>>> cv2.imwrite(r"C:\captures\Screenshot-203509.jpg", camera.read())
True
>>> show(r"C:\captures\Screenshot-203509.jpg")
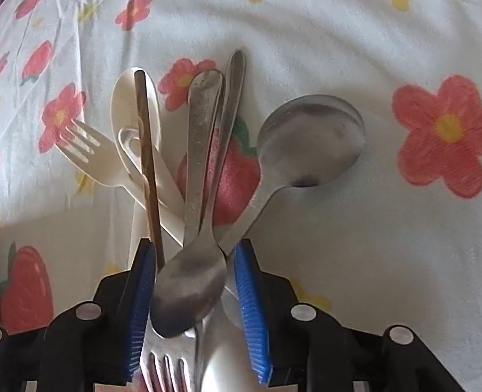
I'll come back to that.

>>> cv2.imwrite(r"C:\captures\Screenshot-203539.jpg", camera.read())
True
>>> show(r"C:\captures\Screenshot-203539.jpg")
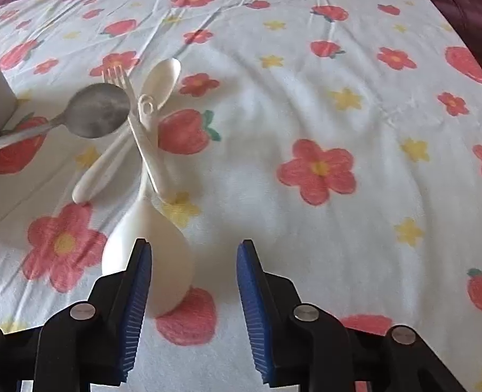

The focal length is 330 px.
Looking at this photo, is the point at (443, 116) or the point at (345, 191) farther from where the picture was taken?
point at (443, 116)

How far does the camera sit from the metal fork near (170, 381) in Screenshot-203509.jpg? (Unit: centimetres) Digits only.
13.0

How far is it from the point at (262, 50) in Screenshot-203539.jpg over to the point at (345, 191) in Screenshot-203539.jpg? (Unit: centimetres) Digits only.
18.3

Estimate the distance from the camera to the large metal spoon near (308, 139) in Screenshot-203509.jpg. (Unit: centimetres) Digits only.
13.3

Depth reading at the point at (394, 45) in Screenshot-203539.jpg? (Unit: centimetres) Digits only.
31.8

